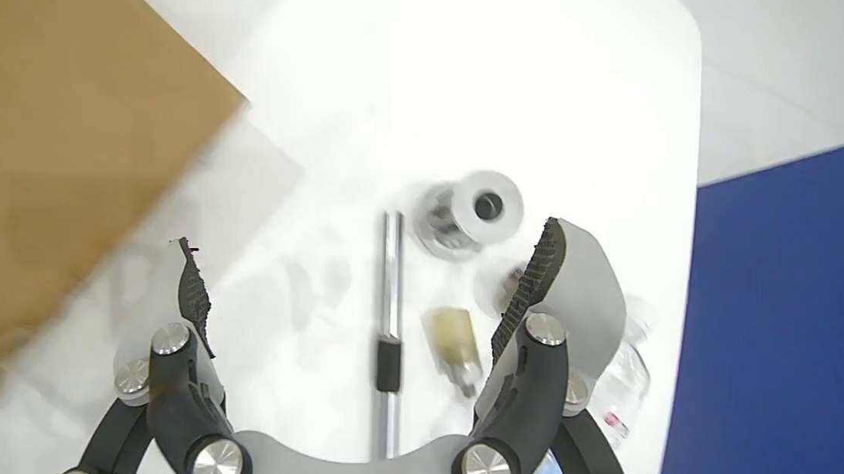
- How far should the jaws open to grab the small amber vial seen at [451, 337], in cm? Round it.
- about 3 centimeters
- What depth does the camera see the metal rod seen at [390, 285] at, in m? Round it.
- about 0.27 meters
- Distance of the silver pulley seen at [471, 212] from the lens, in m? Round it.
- about 0.22 meters
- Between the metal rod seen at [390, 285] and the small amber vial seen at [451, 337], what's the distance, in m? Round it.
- about 0.05 meters
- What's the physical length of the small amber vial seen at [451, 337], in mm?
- about 65 millimeters
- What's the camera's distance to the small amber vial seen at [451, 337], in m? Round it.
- about 0.25 meters
